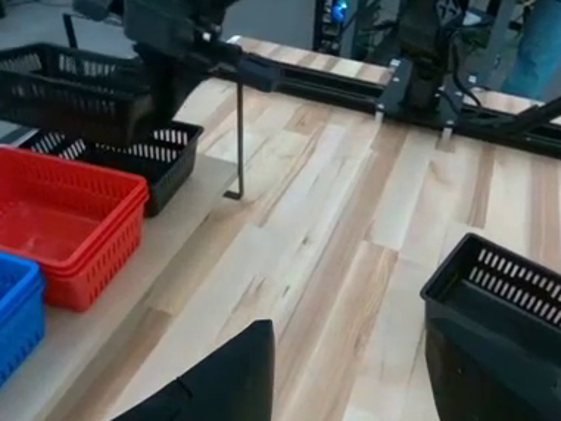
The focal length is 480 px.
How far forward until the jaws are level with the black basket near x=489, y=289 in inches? approximately 14.6 inches
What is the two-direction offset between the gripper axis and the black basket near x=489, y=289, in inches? 7.2 inches right, 5.9 inches down
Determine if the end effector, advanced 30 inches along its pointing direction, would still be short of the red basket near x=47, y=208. no
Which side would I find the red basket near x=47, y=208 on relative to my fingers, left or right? left
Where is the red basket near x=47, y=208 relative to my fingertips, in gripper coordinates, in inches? 10.3 inches left, 2.2 inches down, 13.8 inches forward
